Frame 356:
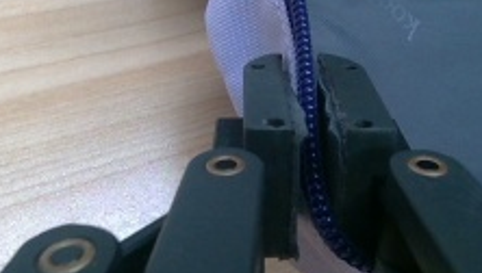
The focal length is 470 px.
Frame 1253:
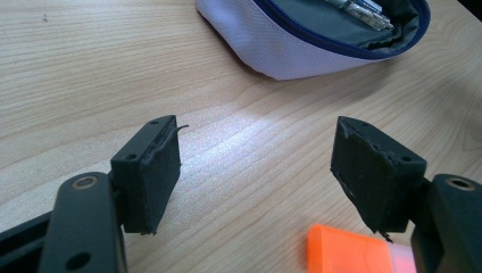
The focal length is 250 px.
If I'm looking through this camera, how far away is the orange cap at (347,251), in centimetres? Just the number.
12
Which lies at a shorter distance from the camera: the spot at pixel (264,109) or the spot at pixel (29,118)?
spot at pixel (29,118)
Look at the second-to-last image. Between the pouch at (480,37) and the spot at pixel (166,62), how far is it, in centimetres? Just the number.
13
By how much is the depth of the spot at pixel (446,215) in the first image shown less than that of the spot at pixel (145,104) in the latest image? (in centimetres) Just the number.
7
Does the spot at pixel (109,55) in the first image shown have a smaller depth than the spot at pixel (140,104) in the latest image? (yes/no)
No.
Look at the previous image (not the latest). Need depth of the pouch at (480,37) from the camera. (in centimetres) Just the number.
18
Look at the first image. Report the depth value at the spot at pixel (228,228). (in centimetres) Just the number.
6
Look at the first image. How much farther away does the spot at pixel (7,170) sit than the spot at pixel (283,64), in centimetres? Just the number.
4
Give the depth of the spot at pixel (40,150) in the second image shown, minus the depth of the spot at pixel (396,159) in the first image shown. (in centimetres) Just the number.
3
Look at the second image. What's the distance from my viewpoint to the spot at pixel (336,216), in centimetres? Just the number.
14
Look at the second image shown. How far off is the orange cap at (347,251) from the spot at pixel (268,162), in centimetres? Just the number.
6
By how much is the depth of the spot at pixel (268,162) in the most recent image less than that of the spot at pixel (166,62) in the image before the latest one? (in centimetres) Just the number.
3
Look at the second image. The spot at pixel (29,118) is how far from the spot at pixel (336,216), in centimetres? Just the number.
16
